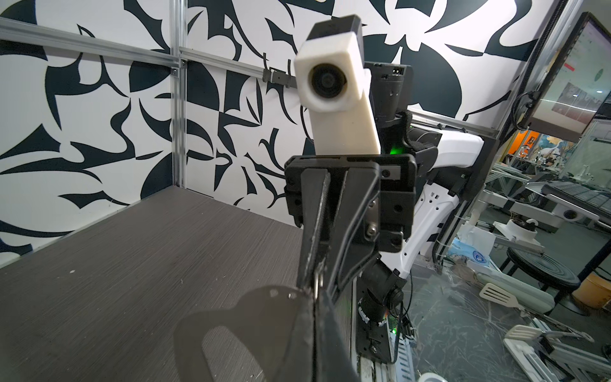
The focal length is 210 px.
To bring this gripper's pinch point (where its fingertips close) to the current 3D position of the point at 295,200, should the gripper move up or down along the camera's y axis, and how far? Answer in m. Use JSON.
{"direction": "up", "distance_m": 0.037}

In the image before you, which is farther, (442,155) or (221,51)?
(221,51)

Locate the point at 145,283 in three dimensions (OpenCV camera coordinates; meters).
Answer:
(-0.362, 0.204, 0.460)

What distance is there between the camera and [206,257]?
0.561 m

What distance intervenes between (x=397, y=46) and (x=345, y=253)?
2.190 feet

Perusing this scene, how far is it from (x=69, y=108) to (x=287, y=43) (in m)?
0.564

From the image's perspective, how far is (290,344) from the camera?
62 mm

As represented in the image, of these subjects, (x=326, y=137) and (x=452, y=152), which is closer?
(x=326, y=137)

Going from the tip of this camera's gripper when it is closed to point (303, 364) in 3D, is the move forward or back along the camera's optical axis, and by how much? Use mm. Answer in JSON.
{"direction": "back", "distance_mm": 38}

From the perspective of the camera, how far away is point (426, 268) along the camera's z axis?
28.72 inches

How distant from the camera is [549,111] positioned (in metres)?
0.492

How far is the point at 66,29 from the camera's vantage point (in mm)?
450

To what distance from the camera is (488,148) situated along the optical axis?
37.1cm

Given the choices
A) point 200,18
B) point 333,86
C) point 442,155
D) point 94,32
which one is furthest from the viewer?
point 200,18

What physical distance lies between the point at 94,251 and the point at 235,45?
646 millimetres

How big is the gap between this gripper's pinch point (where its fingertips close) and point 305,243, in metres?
0.029

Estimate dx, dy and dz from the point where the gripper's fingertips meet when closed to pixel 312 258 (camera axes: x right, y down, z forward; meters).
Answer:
(0.001, -0.015, 0.014)

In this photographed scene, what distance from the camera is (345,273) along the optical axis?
131 millimetres

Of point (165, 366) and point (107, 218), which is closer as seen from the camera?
point (165, 366)

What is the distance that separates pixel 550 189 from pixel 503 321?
368 millimetres

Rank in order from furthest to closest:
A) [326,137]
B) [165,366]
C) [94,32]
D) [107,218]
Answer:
[107,218] > [94,32] > [165,366] > [326,137]

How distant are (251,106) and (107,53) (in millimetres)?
364

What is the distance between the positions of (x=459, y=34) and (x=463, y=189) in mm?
426

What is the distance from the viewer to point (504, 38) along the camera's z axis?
0.557 m

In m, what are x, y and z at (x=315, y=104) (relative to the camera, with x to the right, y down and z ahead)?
(0.001, -0.042, 0.122)

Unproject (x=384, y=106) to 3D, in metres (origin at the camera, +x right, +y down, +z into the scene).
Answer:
(0.068, -0.068, 0.205)

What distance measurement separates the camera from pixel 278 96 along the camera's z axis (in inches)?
27.91
